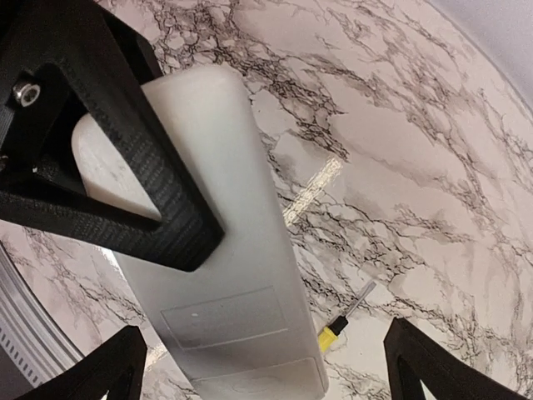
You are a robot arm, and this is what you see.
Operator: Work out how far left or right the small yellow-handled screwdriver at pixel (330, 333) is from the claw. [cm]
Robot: To line the gripper up with the small yellow-handled screwdriver at pixel (330, 333), it needs to move 6.9 centimeters to the right.
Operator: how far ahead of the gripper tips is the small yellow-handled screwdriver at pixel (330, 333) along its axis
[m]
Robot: Projected onto the approach axis, the distance from the fingertips to the small yellow-handled screwdriver at pixel (330, 333) comes to 0.113 meters.
